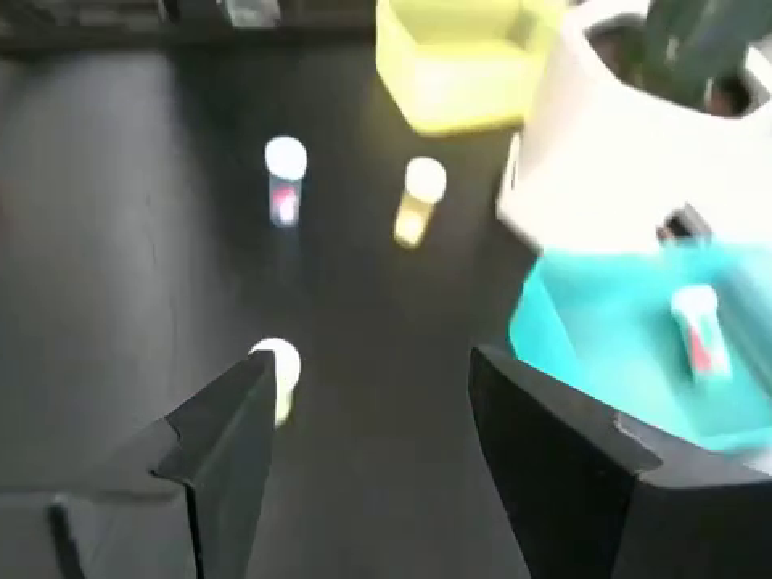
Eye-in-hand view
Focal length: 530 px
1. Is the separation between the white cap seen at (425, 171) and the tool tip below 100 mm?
No.
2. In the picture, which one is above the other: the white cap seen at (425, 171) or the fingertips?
The white cap seen at (425, 171).
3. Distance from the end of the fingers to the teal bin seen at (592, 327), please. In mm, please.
~305 mm.
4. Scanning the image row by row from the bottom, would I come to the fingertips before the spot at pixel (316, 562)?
No.
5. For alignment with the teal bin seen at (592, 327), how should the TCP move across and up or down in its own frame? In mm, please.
Right: 168 mm and down: 98 mm.
